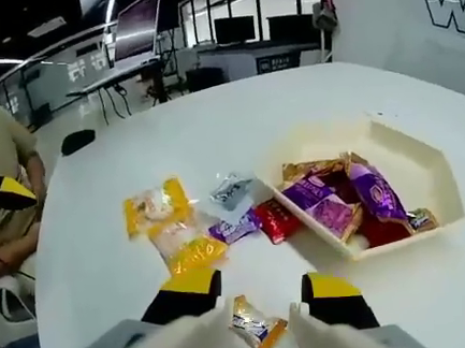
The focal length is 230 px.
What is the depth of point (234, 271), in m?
0.161
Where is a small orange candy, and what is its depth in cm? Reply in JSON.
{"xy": [257, 323], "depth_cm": 11.8}
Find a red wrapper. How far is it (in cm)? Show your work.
Pixel: (278, 220)
Opposite edges: (259, 205), (290, 236)
Span in pixels = √((290 − 259)² + (236 − 205)²) = 44 px
True span ≈ 3.9 cm
Depth = focal length × true span / span in pixels = 230 × 3.9 / 44 = 20.4 cm
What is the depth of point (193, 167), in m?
0.290
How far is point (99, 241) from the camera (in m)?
0.188
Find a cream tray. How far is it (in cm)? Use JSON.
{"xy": [435, 172], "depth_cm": 20.2}
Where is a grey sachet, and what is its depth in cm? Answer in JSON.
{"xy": [232, 193], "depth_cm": 21.8}
